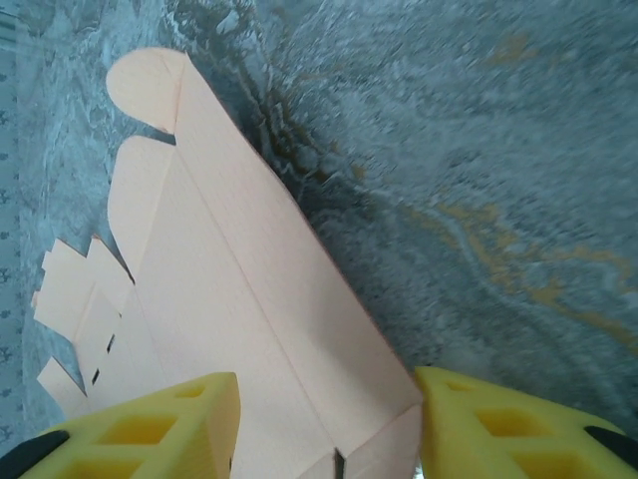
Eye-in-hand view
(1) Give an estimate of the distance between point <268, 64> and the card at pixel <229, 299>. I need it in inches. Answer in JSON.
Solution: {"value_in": 3.6}
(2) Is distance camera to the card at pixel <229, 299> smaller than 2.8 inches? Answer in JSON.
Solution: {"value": false}
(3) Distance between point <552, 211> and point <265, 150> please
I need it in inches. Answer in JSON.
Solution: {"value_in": 3.9}
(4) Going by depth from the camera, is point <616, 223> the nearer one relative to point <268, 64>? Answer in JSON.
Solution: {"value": true}
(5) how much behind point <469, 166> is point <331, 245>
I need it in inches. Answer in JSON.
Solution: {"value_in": 1.3}
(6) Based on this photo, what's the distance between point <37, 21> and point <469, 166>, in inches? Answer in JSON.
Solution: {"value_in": 21.1}
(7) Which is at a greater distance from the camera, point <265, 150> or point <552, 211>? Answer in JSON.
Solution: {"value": "point <265, 150>"}
